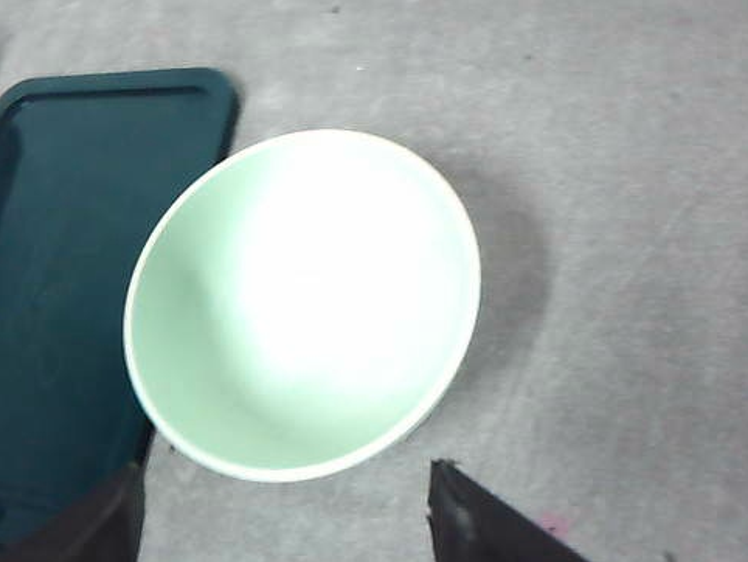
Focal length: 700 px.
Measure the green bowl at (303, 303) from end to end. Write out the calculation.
Real size ≈ 13.7 cm
Edge pixels: (126, 305), (477, 305)
Size in the image = 477 - 126 = 351 px
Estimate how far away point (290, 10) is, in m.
0.382
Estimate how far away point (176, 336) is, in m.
0.295
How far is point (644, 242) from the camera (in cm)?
27.4
